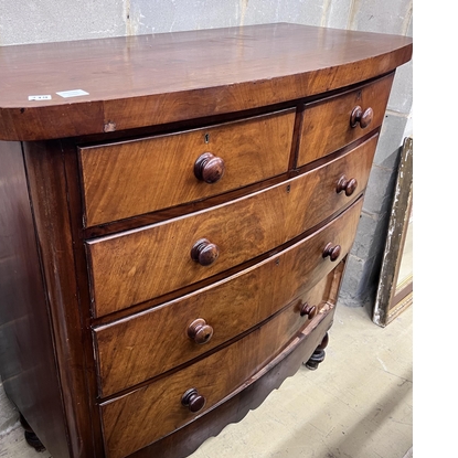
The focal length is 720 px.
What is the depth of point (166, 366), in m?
1.635
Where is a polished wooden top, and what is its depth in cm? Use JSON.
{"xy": [157, 76], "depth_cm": 141.3}
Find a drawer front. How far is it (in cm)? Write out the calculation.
Location: (223, 230)
Opposite edges: (93, 287), (369, 172)
Span in the image = √((369 - 93)² + (287 - 172)²) = 299 px
Physical span ≈ 64.2 cm
Distance = focal length × physical span / span in the image = 720 × 64.2 / 299 = 154.6 cm
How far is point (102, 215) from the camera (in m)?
1.362
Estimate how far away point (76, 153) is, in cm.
129.3
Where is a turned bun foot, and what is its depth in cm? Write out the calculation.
Location: (318, 354)
Opposite edges: (309, 369), (327, 333)
Span in the image = √((327 - 309)² + (369 - 333)²) = 40 px
Physical span ≈ 14.0 cm
Distance = focal length × physical span / span in the image = 720 × 14.0 / 40 = 252.0 cm
